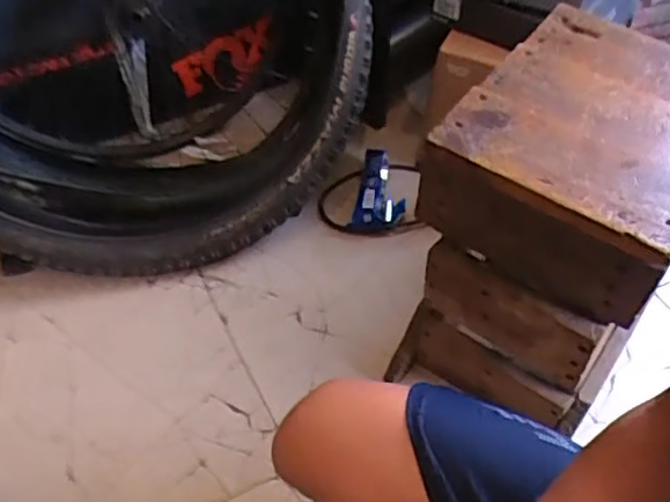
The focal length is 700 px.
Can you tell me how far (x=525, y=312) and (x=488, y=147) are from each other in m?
0.20

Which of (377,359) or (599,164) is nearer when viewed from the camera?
(599,164)

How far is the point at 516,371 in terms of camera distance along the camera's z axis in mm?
832

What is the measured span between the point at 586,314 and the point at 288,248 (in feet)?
1.74

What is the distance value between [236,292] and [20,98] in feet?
1.53

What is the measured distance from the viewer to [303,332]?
102.1 centimetres

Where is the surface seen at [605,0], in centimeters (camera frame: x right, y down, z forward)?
(41.6, -38.5, 105.1)

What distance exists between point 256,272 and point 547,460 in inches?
25.39

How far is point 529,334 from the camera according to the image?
0.76m

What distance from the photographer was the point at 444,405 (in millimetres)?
566

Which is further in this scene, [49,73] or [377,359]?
[49,73]

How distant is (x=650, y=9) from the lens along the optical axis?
1.32 meters

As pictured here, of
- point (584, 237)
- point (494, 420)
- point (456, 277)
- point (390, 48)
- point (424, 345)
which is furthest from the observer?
point (390, 48)

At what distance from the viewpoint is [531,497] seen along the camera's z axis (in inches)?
19.88

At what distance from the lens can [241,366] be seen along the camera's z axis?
0.97 meters

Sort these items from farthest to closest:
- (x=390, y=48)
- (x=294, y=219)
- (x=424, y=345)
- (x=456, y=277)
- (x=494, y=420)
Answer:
(x=390, y=48), (x=294, y=219), (x=424, y=345), (x=456, y=277), (x=494, y=420)

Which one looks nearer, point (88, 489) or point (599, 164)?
point (599, 164)

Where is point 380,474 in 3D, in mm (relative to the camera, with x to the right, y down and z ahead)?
(36, 178, 550)

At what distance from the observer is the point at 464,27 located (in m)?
1.05

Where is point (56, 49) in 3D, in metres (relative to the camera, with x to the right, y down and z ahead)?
(-0.458, -0.333, 1.189)

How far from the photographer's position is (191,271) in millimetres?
1076

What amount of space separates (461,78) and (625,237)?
0.55 m

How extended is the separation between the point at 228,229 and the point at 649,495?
29.73 inches
